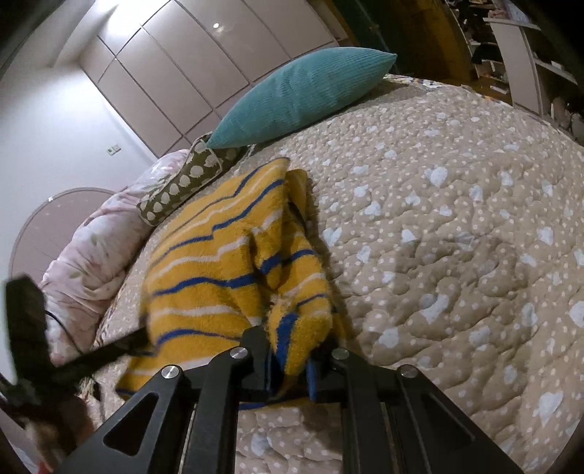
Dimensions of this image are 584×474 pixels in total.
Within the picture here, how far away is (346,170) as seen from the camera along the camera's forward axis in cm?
22.3

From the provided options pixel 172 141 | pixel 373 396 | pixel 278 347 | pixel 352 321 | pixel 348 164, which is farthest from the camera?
pixel 172 141

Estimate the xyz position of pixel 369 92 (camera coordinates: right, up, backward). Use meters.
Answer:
(0.173, 0.337, -0.366)

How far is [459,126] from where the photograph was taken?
0.157m

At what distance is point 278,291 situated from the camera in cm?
12.7

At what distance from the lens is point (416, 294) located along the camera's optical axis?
0.106 m

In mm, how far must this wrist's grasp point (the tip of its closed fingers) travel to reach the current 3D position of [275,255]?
35

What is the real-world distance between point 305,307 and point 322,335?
0.020m

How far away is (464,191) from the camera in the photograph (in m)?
0.118

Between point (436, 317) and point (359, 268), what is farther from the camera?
point (359, 268)

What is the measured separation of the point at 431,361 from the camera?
3.12 inches

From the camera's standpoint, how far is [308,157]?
30.1cm

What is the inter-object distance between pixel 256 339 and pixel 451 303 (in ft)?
0.318

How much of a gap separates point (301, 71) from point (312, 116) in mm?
101

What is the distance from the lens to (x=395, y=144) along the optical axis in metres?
0.203

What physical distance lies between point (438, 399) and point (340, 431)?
5.8 centimetres

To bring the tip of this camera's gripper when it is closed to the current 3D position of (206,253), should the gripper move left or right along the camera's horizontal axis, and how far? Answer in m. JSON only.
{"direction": "left", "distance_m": 0.059}

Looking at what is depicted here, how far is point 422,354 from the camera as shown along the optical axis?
84mm

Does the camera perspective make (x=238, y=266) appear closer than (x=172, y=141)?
Yes

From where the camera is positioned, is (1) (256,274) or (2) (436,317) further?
(1) (256,274)

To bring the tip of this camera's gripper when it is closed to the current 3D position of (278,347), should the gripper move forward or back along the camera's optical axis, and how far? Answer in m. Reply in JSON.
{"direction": "back", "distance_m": 0.048}

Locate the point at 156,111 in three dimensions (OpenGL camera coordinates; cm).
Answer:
(-134.7, 142.5, -166.4)

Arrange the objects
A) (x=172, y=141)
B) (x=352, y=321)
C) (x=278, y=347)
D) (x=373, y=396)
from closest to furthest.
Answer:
(x=373, y=396) < (x=278, y=347) < (x=352, y=321) < (x=172, y=141)

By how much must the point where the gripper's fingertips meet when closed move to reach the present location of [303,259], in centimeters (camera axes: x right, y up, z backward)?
(0.8, 3.2, -0.4)

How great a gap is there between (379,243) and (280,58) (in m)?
2.087

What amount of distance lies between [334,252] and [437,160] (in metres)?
0.124

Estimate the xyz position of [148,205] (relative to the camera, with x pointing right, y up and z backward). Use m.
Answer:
(-0.451, 0.147, -0.610)
